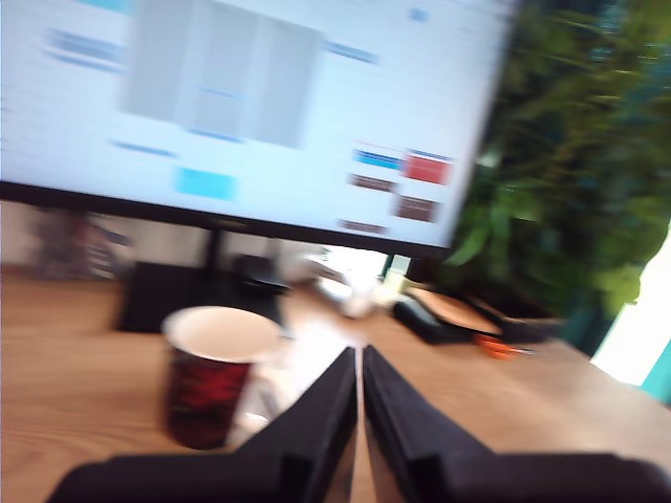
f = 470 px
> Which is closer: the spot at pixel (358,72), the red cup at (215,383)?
The red cup at (215,383)
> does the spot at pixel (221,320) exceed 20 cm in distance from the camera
Yes
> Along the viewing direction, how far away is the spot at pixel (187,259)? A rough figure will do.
68 cm
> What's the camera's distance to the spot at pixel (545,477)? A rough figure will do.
5 cm
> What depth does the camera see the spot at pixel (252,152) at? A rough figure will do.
52 cm
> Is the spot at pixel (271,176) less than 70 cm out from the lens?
Yes
